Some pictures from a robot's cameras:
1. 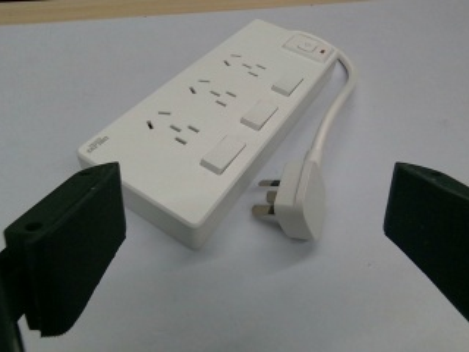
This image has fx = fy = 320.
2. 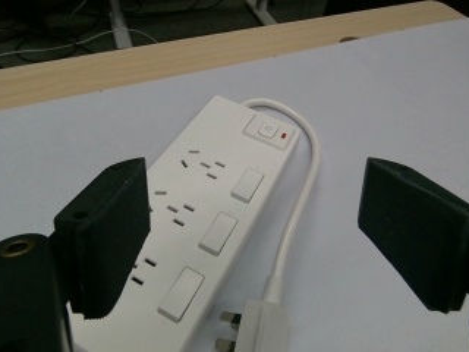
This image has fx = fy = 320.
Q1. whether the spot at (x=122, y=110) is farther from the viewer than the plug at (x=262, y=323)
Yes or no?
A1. Yes.

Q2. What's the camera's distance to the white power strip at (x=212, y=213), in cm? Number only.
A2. 21.7

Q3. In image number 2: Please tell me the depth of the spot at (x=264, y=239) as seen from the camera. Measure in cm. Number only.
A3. 23.6

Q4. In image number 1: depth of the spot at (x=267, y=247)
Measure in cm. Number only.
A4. 18.1

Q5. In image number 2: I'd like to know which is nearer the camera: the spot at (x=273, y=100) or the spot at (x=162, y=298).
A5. spot at (x=162, y=298)

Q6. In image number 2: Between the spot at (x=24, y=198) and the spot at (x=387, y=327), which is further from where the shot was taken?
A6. spot at (x=24, y=198)

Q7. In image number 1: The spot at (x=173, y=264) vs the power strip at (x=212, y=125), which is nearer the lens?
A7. spot at (x=173, y=264)

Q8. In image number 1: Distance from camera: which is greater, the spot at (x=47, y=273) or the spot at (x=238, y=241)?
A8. spot at (x=238, y=241)

